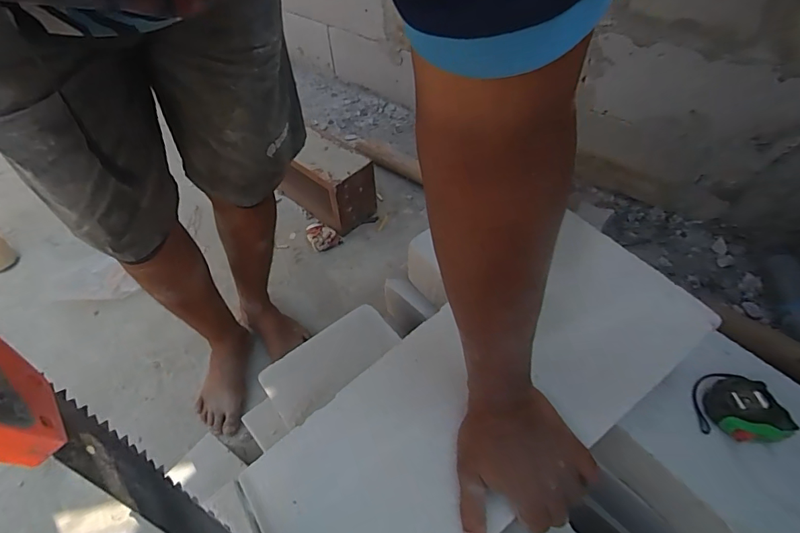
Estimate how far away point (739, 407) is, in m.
0.486
